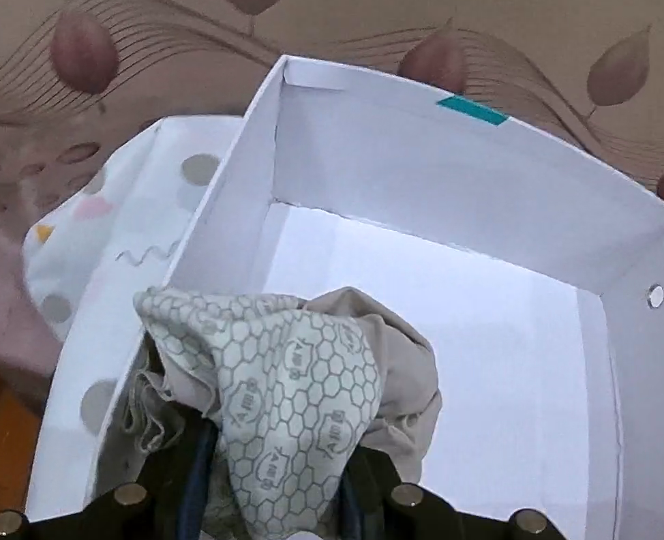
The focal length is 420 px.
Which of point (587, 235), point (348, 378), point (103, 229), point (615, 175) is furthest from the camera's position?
point (103, 229)

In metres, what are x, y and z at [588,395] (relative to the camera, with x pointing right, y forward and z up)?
(0.192, 0.256, -0.085)

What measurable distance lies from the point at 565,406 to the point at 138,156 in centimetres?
38.5

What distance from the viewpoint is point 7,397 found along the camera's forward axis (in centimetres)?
58.6

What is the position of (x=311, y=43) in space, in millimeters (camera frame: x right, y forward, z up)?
(-10, 296, 178)

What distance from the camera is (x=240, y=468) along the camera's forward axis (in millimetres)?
85

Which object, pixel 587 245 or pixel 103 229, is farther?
pixel 103 229

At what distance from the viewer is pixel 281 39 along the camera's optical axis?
295mm

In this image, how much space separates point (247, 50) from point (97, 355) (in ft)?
0.854

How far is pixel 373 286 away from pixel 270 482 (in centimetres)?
18.5

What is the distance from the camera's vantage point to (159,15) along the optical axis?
0.889ft

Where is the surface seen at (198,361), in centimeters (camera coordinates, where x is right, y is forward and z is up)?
(-3.3, 9.8, -2.3)

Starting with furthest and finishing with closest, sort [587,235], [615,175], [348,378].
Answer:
[587,235] → [615,175] → [348,378]

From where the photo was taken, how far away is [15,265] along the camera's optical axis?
15.46 inches

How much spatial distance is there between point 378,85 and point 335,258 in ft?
0.365

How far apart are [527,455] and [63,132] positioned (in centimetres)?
46.9

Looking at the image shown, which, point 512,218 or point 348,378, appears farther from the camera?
point 512,218

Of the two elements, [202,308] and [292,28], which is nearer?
[202,308]

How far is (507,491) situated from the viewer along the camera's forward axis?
21.1 cm

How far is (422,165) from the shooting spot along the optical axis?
240mm

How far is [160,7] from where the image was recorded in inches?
10.42

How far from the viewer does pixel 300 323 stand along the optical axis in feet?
0.331

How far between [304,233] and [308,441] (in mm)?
193
